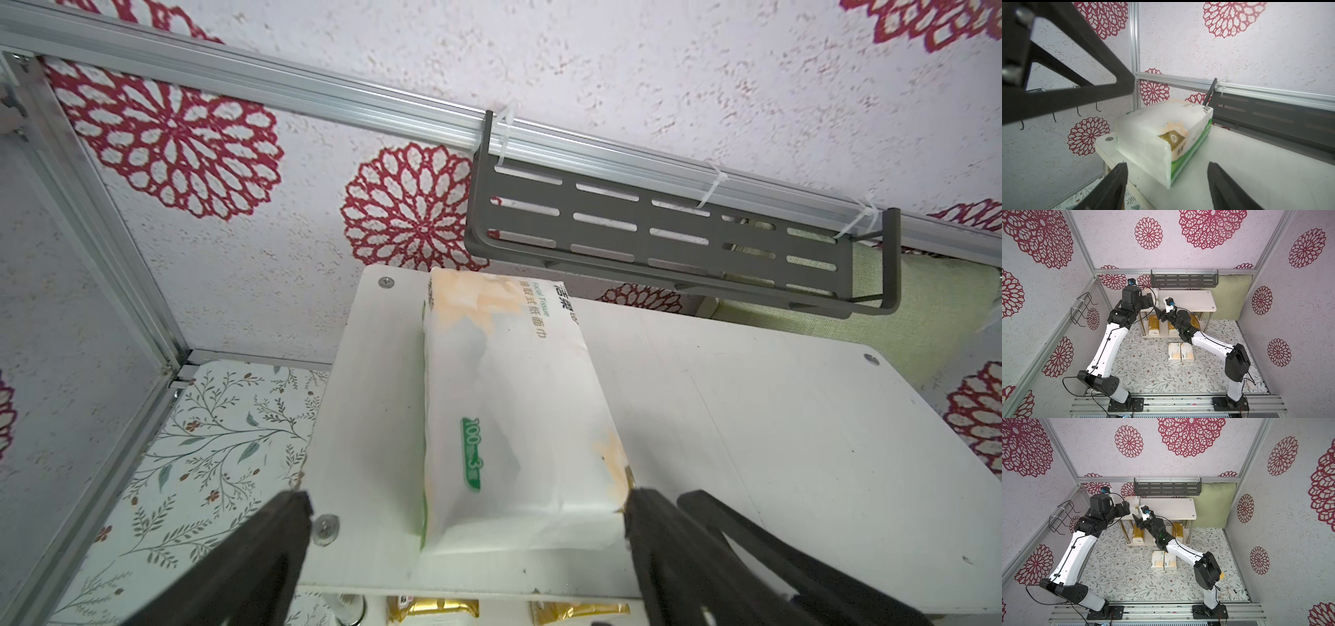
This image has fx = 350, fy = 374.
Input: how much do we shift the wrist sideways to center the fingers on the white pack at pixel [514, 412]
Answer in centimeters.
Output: 1.7 to the right
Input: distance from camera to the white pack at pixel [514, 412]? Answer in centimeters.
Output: 15.1
